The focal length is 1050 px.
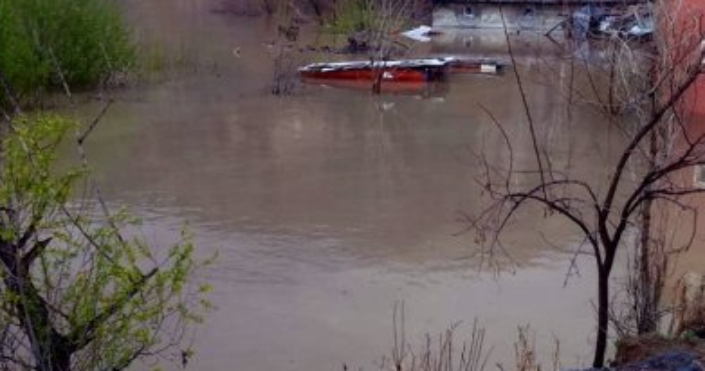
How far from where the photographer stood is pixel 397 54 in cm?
3041

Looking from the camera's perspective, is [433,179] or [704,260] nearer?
[704,260]

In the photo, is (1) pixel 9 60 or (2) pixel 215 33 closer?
(1) pixel 9 60

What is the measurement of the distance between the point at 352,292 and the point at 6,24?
11341 mm

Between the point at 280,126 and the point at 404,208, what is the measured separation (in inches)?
263

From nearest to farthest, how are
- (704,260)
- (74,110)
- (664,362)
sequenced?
1. (664,362)
2. (704,260)
3. (74,110)

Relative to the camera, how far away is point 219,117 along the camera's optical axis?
2124 cm

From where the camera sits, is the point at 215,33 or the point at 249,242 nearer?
the point at 249,242

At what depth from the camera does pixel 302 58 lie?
30837 mm

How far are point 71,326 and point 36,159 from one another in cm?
106

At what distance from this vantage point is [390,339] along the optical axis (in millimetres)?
9310

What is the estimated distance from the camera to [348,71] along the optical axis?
25.2 m

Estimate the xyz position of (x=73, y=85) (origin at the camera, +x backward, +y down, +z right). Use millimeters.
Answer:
(-22866, -2134, -5943)

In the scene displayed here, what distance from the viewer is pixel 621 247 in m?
11.4

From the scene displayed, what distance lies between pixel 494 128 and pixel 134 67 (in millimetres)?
9311

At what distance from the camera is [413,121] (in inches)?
808

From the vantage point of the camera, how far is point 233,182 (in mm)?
15890

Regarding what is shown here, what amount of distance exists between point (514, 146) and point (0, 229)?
12.9 metres

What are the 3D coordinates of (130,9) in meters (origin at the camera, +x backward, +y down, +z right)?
(-43.34, -7.13, -8.96)

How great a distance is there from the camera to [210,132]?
1981 centimetres

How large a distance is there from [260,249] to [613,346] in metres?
5.05

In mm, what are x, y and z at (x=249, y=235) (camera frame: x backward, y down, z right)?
(-13035, 611, -1258)

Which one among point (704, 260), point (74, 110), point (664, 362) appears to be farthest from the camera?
point (74, 110)
